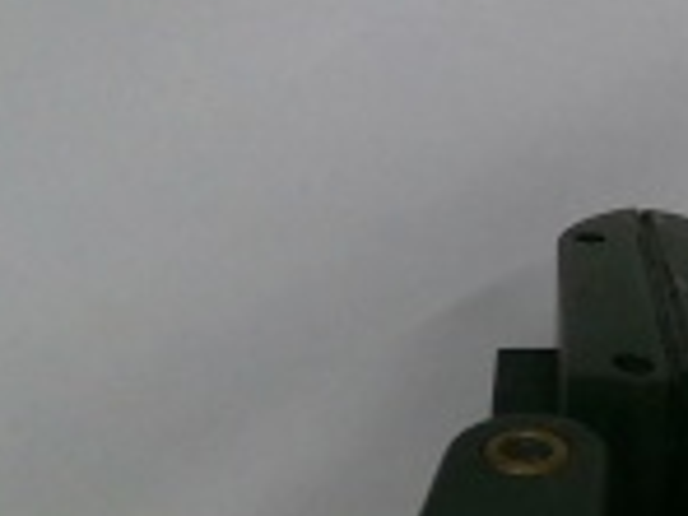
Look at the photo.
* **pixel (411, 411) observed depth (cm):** 11.7
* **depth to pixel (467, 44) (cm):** 13.5
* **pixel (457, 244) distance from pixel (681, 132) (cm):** 3.1
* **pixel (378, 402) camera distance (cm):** 11.8
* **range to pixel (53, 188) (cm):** 14.1
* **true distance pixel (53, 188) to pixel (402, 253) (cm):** 4.7
